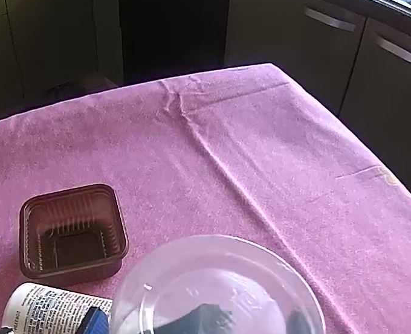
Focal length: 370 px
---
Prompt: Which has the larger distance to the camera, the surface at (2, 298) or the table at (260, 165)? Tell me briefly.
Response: The table at (260, 165), by depth.

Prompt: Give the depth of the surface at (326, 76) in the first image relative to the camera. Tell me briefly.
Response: Roughly 81.6 cm.

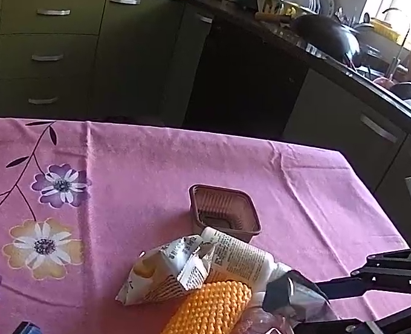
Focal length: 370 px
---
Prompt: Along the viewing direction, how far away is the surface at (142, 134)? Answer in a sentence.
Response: The surface at (142, 134) sits about 46.0 cm away.

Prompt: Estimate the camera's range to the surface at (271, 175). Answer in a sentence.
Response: It's about 50.1 cm away.

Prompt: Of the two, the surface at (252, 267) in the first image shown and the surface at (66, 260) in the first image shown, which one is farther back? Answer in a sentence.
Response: The surface at (66, 260) in the first image shown is further away.

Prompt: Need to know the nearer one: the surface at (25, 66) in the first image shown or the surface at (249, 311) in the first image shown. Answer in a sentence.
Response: The surface at (249, 311) in the first image shown is closest.

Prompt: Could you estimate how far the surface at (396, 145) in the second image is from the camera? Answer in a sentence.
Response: The depth is 88.0 cm.

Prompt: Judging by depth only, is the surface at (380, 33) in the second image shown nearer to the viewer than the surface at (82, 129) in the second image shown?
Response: No.

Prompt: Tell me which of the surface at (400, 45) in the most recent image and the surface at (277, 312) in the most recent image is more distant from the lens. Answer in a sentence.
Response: The surface at (400, 45) in the most recent image is deeper.

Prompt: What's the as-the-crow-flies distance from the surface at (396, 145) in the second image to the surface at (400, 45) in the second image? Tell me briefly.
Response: About 72.8 cm.

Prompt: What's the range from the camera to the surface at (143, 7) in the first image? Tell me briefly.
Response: Approximately 126.7 cm.

